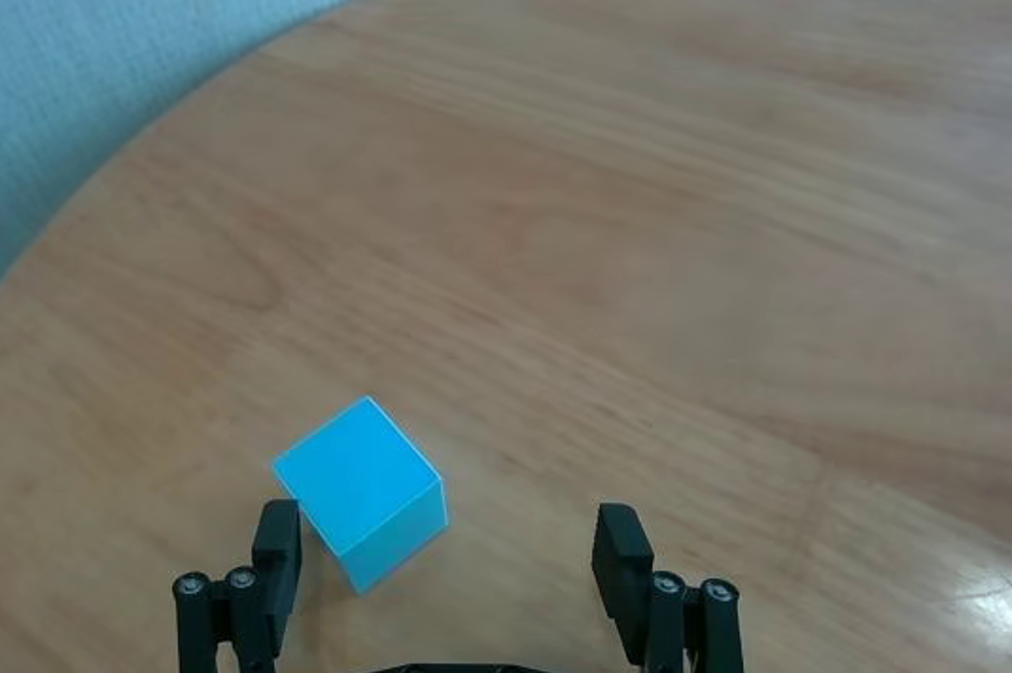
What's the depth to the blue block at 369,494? roughly 6.8 in
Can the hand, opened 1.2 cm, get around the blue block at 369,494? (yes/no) no
